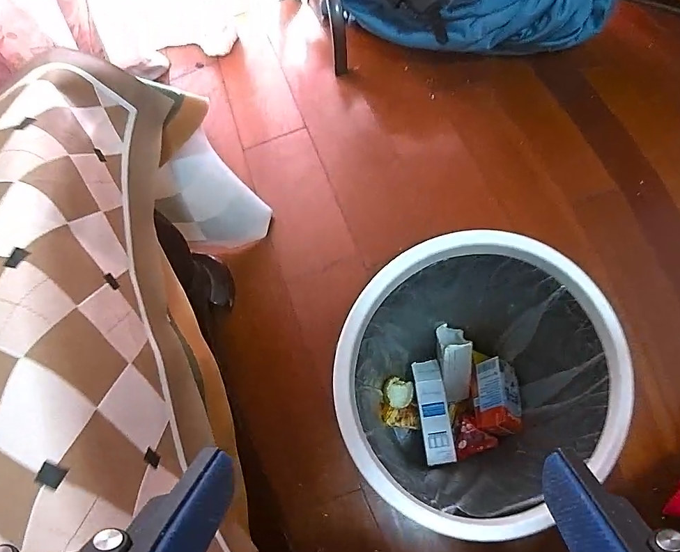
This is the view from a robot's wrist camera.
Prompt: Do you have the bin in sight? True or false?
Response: true

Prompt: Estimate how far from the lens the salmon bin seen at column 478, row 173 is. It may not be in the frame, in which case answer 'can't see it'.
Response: can't see it

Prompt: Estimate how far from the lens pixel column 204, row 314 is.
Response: approximately 591 millimetres

